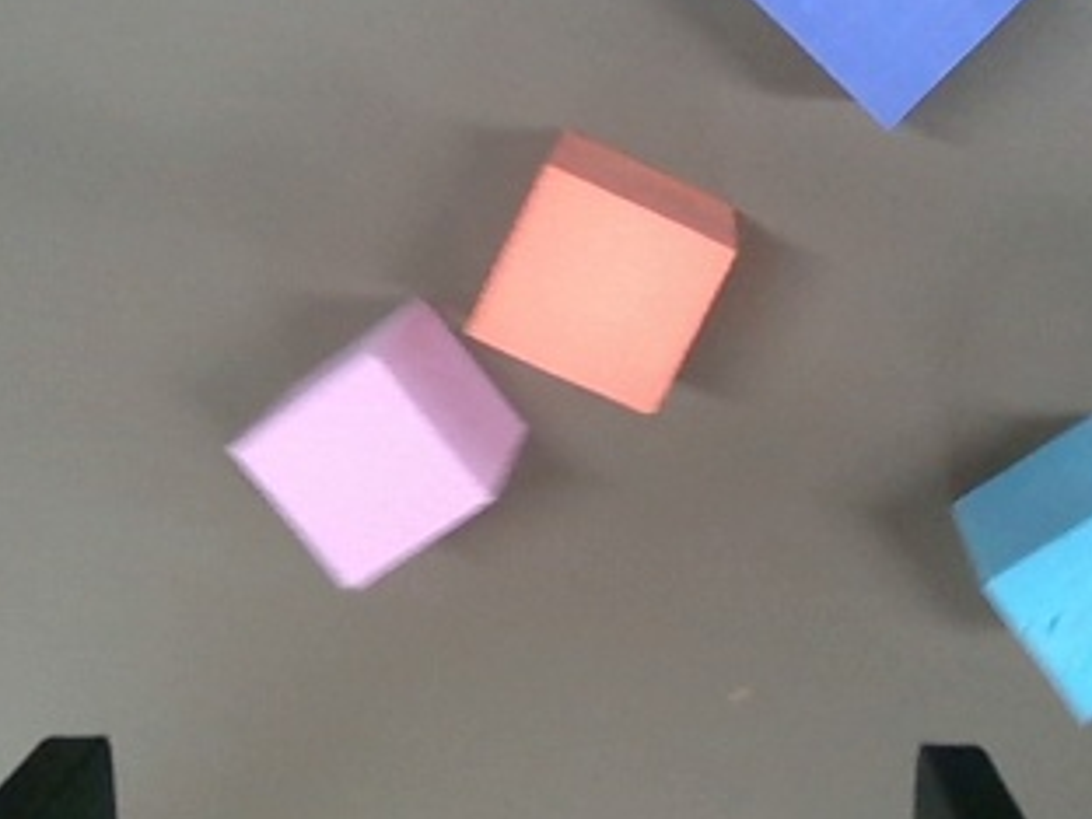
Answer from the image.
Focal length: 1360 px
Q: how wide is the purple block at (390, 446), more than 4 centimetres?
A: Yes
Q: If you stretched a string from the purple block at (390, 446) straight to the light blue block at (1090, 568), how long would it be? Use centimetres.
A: Approx. 22.1 centimetres
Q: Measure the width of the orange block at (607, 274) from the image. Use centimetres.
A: Approx. 6.3 centimetres
